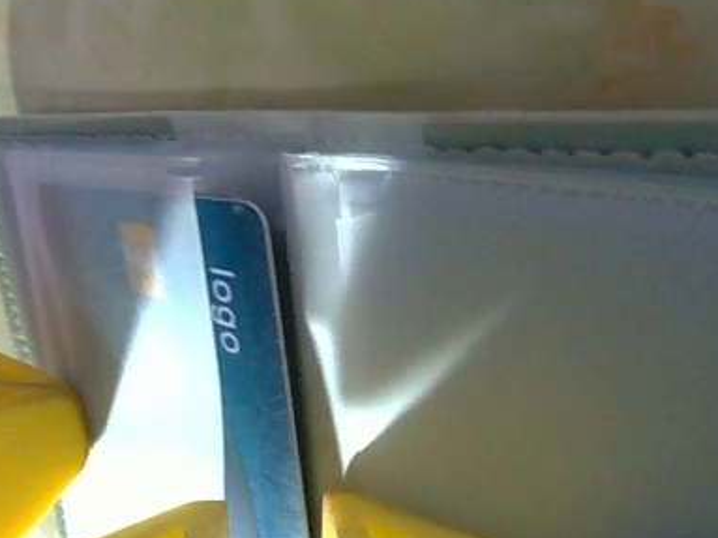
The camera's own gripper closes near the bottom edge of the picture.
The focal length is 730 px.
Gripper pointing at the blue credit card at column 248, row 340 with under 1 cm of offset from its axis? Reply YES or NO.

NO

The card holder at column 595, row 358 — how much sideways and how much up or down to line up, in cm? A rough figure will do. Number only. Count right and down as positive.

[3, -4]

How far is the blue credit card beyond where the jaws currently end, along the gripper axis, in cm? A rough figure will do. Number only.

1

